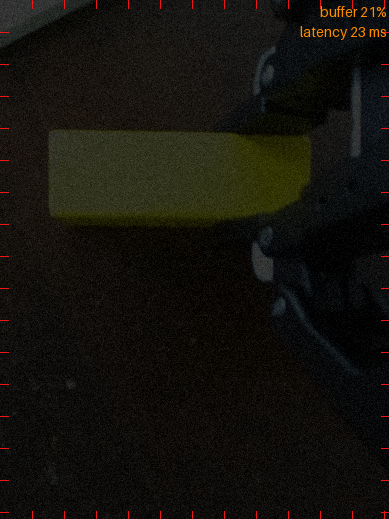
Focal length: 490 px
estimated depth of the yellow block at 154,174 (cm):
15.1
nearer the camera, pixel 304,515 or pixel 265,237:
pixel 265,237
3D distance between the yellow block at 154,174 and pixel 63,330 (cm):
6.4
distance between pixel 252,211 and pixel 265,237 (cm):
2.7
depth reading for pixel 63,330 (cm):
17.0
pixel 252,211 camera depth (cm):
15.3
